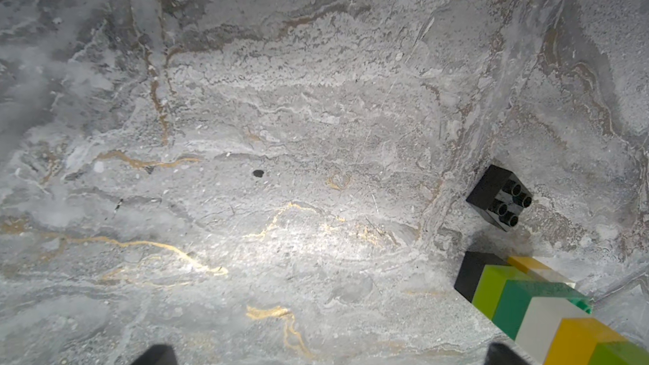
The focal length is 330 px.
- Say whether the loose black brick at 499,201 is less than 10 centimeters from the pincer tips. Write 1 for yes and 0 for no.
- 0
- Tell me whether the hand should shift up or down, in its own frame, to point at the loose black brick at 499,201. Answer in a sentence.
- You'd move down.
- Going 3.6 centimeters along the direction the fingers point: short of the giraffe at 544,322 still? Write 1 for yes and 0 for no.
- 1
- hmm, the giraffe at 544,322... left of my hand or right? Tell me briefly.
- Easy: right.
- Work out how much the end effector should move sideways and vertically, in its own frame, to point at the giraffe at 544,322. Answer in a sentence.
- Shift 13.0 centimeters to the right and 7.4 centimeters down.
